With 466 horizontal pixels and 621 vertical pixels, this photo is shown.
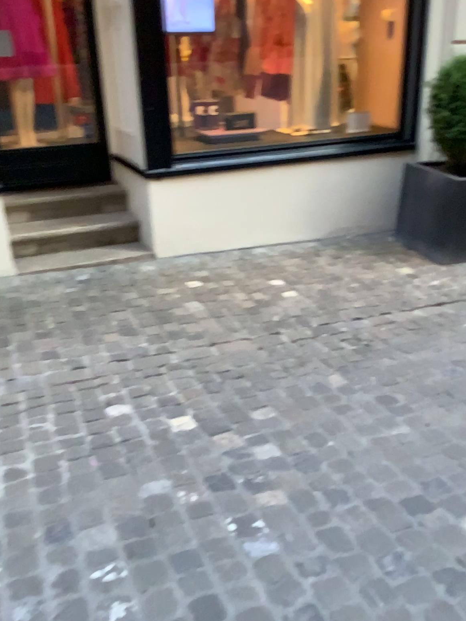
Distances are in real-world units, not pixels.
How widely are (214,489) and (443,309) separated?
2122 mm

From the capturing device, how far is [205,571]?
1.69 meters

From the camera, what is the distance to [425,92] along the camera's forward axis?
4.39 metres

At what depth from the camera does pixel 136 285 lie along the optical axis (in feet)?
13.1

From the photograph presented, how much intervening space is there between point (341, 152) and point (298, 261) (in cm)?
90

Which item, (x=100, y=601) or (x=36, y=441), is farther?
(x=36, y=441)

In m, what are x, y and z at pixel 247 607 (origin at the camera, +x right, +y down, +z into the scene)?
(0.04, 0.73, 1.57)

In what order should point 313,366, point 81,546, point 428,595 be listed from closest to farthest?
point 428,595
point 81,546
point 313,366

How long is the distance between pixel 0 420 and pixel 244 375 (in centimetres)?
104

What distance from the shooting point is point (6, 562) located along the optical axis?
175 centimetres

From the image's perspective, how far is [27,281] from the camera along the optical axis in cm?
396

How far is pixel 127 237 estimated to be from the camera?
15.1 ft

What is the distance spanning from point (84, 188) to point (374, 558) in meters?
3.78

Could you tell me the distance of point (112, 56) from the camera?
454 cm

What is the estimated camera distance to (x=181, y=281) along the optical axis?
405 centimetres

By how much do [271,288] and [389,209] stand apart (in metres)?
1.51

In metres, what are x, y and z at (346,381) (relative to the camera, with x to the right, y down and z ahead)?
(0.50, 0.31, 2.80)

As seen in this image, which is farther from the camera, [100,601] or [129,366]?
[129,366]

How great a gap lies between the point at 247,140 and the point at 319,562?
12.0ft

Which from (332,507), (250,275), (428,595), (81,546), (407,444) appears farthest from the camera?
(250,275)

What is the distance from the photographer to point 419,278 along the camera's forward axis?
13.7ft

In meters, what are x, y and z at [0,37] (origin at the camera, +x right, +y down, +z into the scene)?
(-1.38, -1.62, 3.83)

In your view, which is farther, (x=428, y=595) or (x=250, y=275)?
(x=250, y=275)
